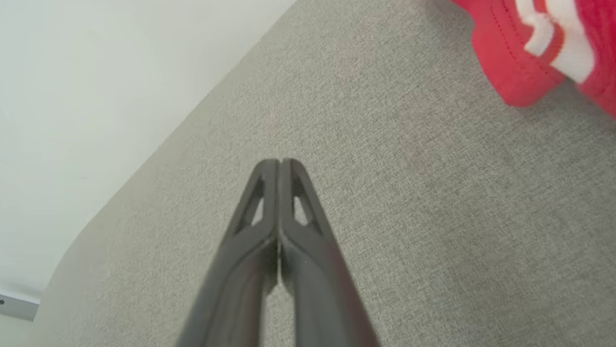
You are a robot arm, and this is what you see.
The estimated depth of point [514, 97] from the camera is 148 mm.
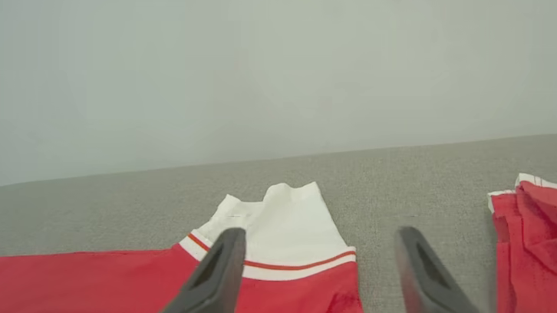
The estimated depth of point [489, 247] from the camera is 260 mm.
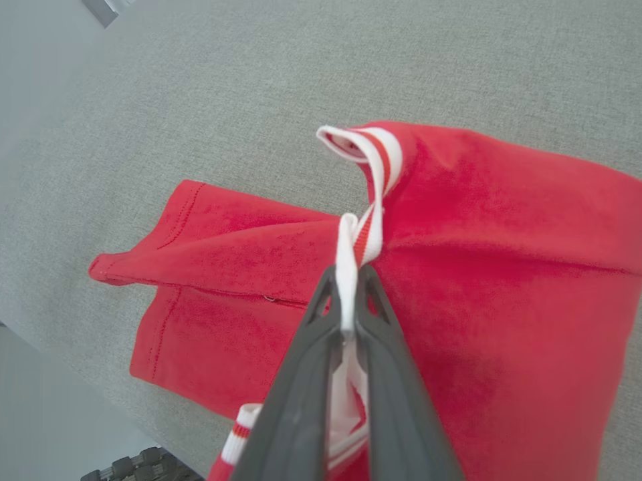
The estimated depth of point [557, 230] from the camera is 148 mm.
